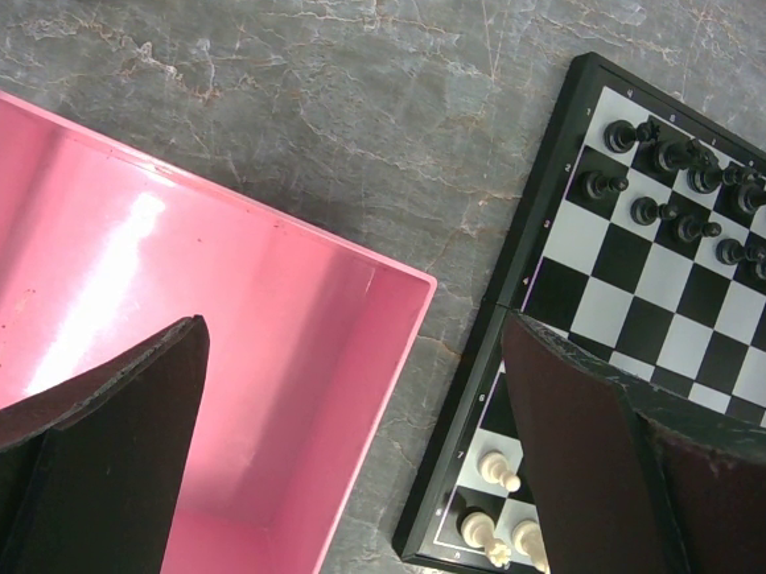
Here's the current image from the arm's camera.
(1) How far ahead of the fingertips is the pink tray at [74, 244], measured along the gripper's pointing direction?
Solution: 8 cm.
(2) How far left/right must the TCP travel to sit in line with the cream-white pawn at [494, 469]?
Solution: Right: 7 cm.
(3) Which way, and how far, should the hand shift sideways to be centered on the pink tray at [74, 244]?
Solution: Left: 12 cm.
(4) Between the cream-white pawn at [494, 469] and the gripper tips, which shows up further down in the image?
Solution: The cream-white pawn at [494, 469].
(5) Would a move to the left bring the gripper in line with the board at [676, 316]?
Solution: No.
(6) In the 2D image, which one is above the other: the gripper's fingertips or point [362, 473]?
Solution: The gripper's fingertips.
